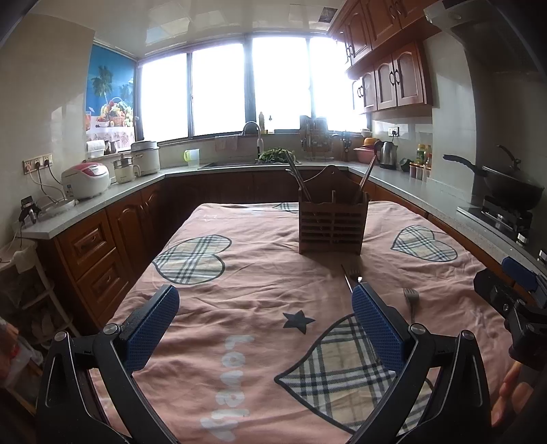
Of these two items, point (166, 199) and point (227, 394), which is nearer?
point (227, 394)

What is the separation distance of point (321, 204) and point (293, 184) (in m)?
1.153

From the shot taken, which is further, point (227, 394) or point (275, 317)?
point (275, 317)

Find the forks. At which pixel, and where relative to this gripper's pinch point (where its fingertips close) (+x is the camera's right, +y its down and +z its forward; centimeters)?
(412, 301), offset (24.4, 9.1, 13.4)

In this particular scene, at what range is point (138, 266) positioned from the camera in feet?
3.878

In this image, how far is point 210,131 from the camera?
6.904 ft

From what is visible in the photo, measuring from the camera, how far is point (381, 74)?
3.610ft

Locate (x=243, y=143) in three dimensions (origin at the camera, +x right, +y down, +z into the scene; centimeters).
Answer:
(-18.9, -77.2, 191.9)

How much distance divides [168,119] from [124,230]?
1.609 metres

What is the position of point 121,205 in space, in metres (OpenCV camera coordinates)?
(-0.819, -0.106, 1.016)

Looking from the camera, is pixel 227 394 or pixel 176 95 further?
pixel 176 95

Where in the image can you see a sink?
(250,163)

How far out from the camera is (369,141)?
1705mm

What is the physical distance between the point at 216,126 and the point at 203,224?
183.4 cm

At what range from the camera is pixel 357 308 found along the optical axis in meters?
0.100

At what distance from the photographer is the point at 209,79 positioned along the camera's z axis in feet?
6.160

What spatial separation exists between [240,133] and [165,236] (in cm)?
128.2

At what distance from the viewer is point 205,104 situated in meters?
1.991

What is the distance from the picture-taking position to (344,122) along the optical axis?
1.964 meters
